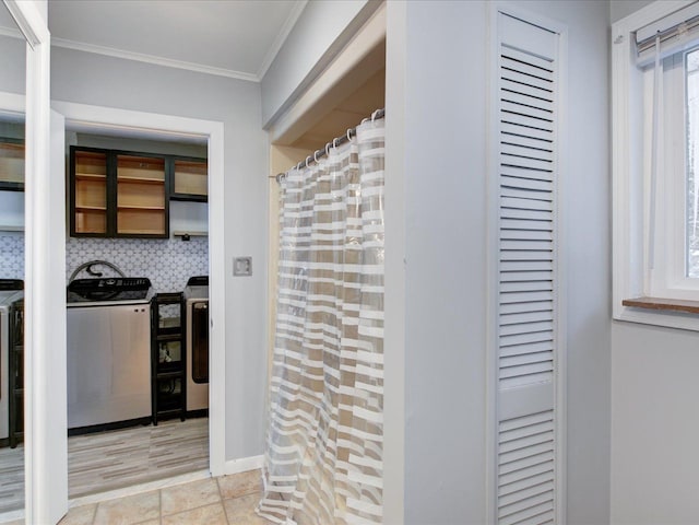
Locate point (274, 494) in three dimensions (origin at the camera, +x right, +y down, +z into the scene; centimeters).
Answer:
(-42, 129, 212)

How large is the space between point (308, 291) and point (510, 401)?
42.0 inches

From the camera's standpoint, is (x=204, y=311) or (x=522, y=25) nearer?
(x=522, y=25)

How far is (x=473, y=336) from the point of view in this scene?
44.2 inches

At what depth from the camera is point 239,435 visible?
8.16 feet

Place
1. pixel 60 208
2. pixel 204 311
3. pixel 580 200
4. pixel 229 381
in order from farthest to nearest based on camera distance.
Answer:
pixel 204 311, pixel 229 381, pixel 60 208, pixel 580 200

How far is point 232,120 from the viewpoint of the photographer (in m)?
2.47

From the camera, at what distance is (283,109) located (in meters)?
2.17

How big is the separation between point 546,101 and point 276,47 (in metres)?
1.53

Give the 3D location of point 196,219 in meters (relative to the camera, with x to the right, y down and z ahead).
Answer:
(-1.59, -0.45, 3.96)

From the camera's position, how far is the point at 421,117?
1.05 m

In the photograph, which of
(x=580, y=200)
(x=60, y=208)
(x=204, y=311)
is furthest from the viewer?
(x=204, y=311)

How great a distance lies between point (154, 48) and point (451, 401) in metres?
2.41

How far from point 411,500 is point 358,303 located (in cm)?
70

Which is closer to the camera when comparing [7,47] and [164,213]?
[7,47]

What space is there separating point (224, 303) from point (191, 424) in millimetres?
1507

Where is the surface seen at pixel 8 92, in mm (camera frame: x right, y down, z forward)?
(-1146, -570, 1281)

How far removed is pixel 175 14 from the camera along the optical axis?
187cm

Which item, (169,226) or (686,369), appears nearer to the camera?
(686,369)

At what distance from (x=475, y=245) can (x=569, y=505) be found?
3.12 feet

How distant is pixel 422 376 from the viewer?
105 cm

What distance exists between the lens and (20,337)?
1375mm

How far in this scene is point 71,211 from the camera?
3.33 metres
